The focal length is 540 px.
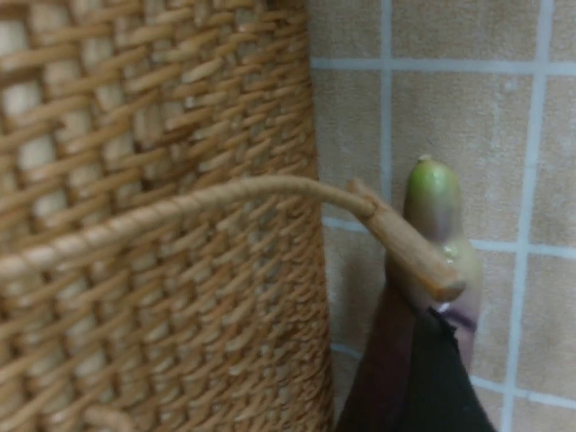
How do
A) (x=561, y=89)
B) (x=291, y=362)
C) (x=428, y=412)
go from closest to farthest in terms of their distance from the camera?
(x=428, y=412) → (x=561, y=89) → (x=291, y=362)

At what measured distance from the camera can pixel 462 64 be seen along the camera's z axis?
136mm

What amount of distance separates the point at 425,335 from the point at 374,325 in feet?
0.127

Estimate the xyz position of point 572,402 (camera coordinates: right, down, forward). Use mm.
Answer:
(83, 54, 153)

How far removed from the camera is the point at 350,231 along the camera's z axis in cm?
16.6

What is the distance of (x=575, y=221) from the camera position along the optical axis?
0.136 meters

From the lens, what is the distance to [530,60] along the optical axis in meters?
0.128

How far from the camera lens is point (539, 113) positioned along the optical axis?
0.431 ft

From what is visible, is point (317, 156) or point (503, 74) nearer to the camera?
point (503, 74)

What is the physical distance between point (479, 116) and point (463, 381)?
0.253 feet

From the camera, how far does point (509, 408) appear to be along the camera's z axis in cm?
16.3

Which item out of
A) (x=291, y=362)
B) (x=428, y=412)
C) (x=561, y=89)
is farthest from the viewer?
(x=291, y=362)

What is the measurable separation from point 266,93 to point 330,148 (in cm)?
3.8

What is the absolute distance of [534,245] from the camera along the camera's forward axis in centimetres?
14.3

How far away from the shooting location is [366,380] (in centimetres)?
14.0

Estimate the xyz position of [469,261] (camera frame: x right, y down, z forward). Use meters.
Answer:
(0.045, 0.011, 0.133)

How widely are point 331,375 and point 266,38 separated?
11.4 centimetres

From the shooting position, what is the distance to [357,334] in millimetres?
177

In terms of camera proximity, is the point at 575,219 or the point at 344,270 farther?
the point at 344,270

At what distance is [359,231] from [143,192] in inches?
3.35

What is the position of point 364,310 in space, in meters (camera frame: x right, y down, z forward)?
(0.025, 0.031, 0.173)

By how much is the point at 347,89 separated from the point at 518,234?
0.062 metres
